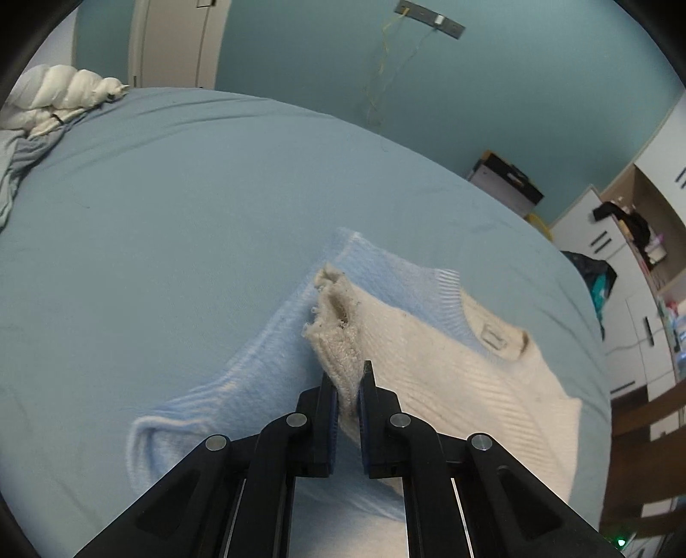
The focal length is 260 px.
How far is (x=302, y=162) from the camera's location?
333 millimetres

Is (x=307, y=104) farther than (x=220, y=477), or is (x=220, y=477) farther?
(x=307, y=104)

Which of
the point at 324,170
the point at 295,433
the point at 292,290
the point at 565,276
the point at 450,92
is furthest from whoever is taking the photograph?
the point at 450,92

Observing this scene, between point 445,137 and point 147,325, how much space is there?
1475 mm

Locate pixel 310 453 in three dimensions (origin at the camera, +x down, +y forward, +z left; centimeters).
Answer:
(4.5, 6.5, 1.0)

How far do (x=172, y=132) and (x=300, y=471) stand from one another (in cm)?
45.9

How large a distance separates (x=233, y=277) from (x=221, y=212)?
0.271ft

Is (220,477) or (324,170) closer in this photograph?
(220,477)

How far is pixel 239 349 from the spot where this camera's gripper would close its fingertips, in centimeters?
9.9

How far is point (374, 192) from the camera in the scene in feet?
1.15

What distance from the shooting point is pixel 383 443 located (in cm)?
6.8

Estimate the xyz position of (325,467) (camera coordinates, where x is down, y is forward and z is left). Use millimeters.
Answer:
(47, 61, 6)

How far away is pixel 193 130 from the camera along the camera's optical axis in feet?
1.00

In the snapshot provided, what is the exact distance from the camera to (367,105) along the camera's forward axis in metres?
1.12

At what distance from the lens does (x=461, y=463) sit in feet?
0.20

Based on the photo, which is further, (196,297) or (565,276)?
(565,276)

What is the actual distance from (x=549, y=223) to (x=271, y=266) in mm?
1814

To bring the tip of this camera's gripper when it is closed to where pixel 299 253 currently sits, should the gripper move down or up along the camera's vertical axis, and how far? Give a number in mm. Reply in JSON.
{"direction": "up", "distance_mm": 76}

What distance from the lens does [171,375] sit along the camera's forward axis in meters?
0.16

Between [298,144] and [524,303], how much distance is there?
0.45 meters

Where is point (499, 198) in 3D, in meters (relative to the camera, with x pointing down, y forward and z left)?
(-0.544, 1.223, -0.859)

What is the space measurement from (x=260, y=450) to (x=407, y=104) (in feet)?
4.82

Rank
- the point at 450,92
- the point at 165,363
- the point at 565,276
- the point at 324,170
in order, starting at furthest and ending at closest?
the point at 450,92
the point at 565,276
the point at 324,170
the point at 165,363

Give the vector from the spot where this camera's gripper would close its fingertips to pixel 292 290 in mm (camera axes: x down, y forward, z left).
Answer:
(-39, 100, 47)

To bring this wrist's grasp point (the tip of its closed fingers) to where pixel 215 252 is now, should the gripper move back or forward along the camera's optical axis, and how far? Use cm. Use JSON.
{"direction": "forward", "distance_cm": 9.1}

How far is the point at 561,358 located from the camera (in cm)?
34.8

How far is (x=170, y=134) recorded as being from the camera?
0.28 m
